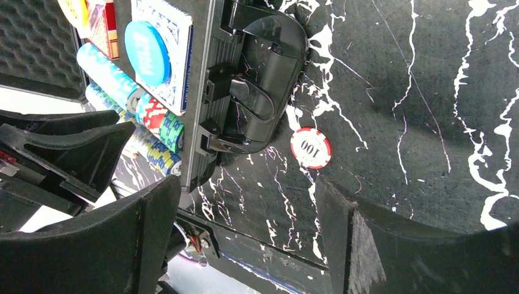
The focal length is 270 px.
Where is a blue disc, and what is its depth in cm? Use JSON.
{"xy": [146, 50], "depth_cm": 20.2}
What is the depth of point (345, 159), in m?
0.223
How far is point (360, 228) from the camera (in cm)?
8.3
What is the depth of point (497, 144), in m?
0.153
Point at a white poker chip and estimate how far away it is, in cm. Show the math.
Location: (310, 146)
Edge pixels: (299, 130), (323, 166)
Apparent span = sqrt((323 - 299)^2 + (166 - 130)^2) = 43 px
Actual span: about 3.9 cm
Depth = focal length * actual span / apparent span = 270 * 3.9 / 43 = 24.5 cm
